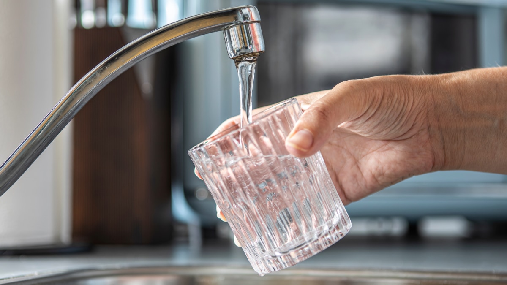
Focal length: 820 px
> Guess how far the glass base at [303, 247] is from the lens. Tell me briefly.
The depth is 0.524 metres.
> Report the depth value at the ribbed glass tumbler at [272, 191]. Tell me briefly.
I'd say 0.512 metres.
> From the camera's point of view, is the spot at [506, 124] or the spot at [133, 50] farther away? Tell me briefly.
Farther: the spot at [506, 124]
